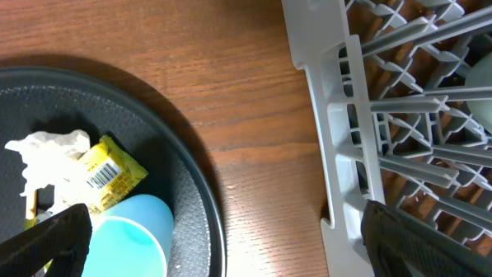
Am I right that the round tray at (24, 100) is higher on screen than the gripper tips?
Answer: Yes.
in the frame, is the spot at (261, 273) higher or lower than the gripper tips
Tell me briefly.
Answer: In the frame, the spot at (261, 273) appears lower than the gripper tips.
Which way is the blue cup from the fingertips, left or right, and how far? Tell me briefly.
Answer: Something like 0.092 m to the left.
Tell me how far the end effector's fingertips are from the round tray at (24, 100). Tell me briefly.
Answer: Close to 0.264 m.
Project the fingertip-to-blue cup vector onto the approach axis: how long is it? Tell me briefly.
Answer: I'd say 0.112 m.
